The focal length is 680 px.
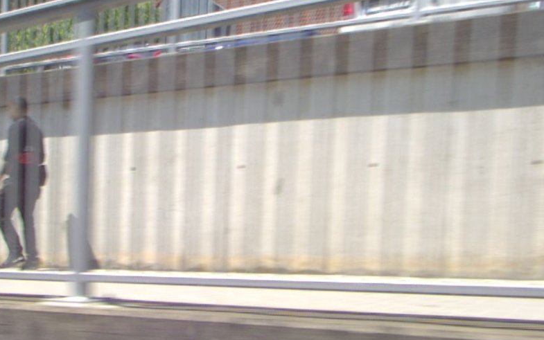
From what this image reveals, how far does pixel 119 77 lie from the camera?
2913mm

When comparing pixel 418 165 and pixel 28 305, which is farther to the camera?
pixel 418 165

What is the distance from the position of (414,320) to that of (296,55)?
1.03m

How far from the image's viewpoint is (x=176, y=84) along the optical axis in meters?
2.79

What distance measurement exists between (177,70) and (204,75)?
137 mm

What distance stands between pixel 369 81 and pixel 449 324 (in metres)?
0.89

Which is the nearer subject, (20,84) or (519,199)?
(20,84)

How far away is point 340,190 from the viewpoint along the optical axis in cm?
618

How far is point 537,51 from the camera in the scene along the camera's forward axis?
2270 millimetres

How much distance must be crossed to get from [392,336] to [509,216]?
3775 mm

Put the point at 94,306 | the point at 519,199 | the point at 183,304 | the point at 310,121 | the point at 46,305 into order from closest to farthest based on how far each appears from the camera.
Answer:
the point at 94,306, the point at 46,305, the point at 183,304, the point at 519,199, the point at 310,121

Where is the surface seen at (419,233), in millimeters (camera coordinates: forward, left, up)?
(5902, -1204, -525)

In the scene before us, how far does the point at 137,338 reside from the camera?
256 centimetres

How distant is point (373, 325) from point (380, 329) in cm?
11

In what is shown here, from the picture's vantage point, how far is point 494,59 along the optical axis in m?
2.31

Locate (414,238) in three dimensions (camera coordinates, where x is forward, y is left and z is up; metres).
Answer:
(5.90, -1.17, -0.56)

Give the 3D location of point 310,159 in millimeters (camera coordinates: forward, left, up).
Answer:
(6306, -326, 76)

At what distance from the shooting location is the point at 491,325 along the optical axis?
2599 mm

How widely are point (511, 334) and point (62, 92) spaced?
2.02 meters

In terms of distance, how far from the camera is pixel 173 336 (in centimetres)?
248

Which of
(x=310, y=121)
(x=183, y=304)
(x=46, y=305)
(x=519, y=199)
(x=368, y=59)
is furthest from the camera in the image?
(x=310, y=121)

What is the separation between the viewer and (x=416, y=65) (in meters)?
2.47

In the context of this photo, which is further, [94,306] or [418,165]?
[418,165]
